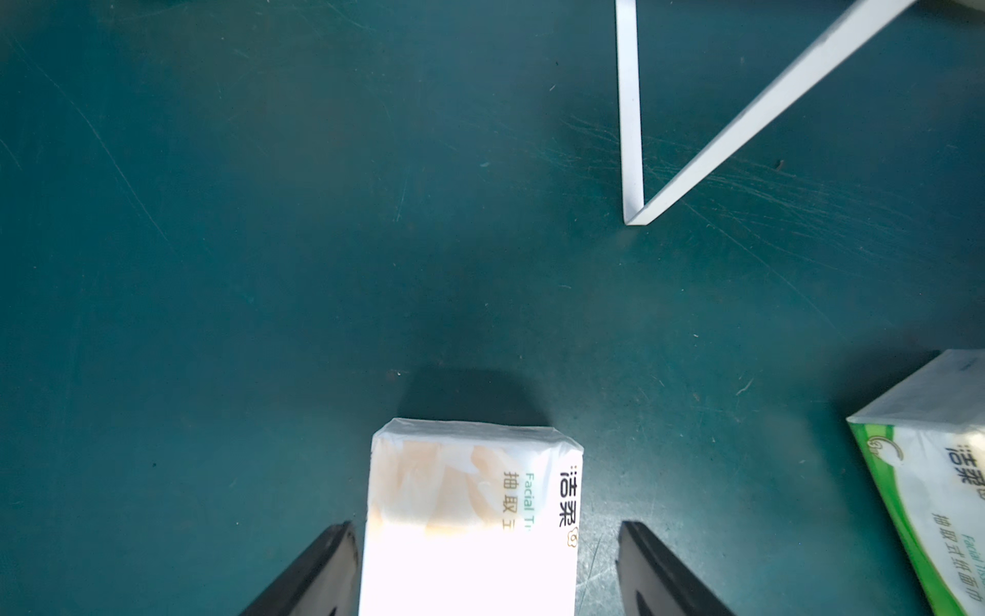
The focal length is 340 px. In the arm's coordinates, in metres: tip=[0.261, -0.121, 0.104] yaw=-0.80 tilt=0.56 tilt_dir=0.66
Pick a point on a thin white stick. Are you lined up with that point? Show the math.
Thin white stick: pixel (860, 18)
Going straight down, the gripper lands at: (481, 471)
Offset right in the picture ≈ 0.080 m
Offset up in the picture ≈ 0.111 m
Picture right, in the arm's axes = (cos(yaw), sin(yaw)) = (cos(-0.80), sin(-0.80)) = (0.697, -0.717)
Picture up, in the arm's axes = (-sin(yaw), cos(yaw)) = (0.717, 0.697)
Move = offset right × picture right + offset up × picture up = 0.080 × (0.697, -0.717) + 0.111 × (0.717, 0.697) = (0.135, 0.020) m
Target = tip + move = (0.261, -0.121) + (0.135, 0.020) = (0.396, -0.101) m
Distance to move = √(0.135² + 0.020²) = 0.136 m
Lined up (within 0.02 m)? 0.136 ≥ 0.02, so no
